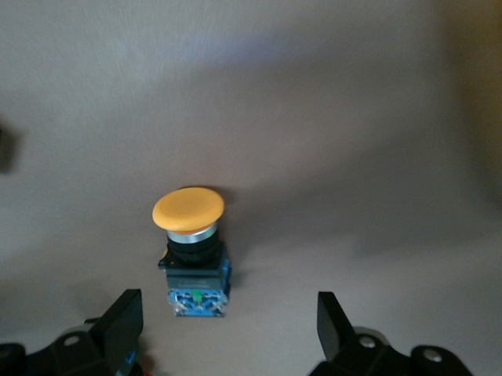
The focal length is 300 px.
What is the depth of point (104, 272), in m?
0.213
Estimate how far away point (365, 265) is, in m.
0.198
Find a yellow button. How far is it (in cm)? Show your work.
Position in the image: (190, 209)
Opposite edges: (153, 210), (223, 210)
Span in the image = 223 − 153 = 70 px
Real span ≈ 3.8 cm
Depth = focal length × real span / span in the image = 300 × 3.8 / 70 = 16.3 cm
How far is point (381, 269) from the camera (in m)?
0.199
